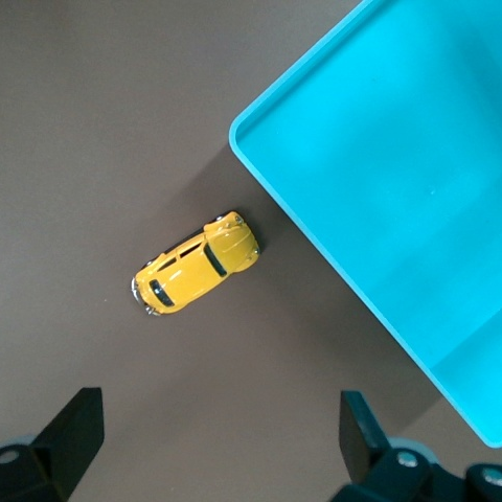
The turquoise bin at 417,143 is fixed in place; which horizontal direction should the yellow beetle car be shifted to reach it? Right
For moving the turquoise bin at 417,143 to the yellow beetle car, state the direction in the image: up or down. Down
